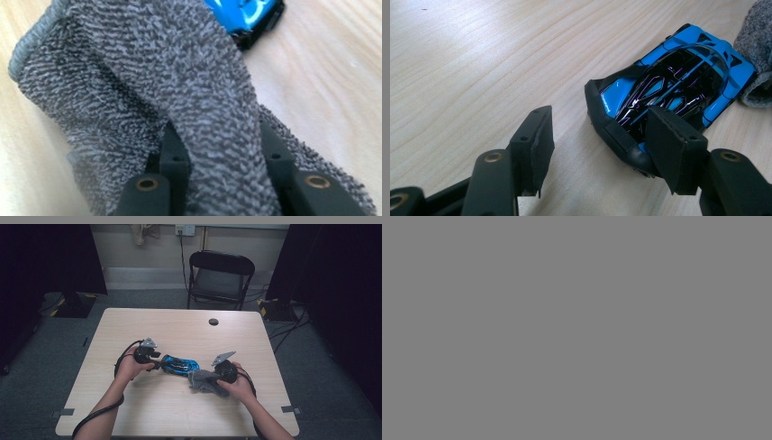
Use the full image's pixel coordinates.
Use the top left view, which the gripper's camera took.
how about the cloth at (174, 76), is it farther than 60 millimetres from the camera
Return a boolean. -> true
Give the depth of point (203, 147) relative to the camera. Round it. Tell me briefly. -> Point (203, 147) is at a depth of 7 centimetres.
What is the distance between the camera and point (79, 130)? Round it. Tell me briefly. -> Point (79, 130) has a depth from the camera of 10 centimetres.
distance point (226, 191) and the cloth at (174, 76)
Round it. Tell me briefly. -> The distance of point (226, 191) from the cloth at (174, 76) is about 4 centimetres.
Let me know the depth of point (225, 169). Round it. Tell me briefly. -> Point (225, 169) sits 7 centimetres from the camera.
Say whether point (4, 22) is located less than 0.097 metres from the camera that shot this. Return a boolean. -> false
